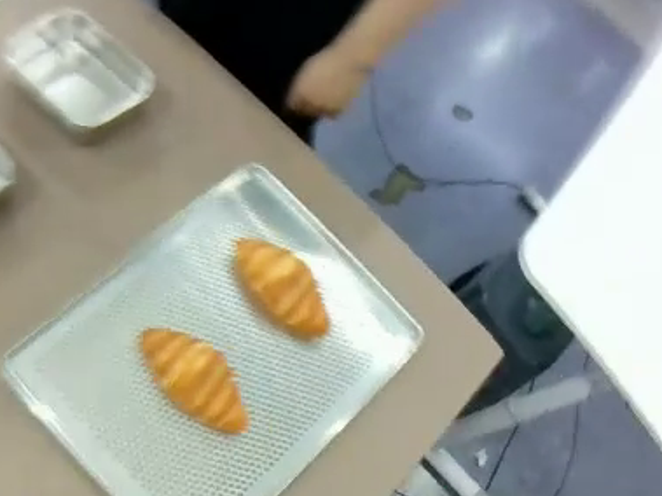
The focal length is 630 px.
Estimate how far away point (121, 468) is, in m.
0.641
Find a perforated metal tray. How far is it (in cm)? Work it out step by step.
Location: (206, 488)
Endpoints: (124, 264), (312, 459)
Span in the image = √((312 − 124)² + (459 − 264)²) = 271 px
Actual span ≈ 30.4 cm
Distance = focal length × actual span / span in the image = 630 × 30.4 / 271 = 70.7 cm
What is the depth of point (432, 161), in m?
2.002
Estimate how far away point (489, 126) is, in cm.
211.9
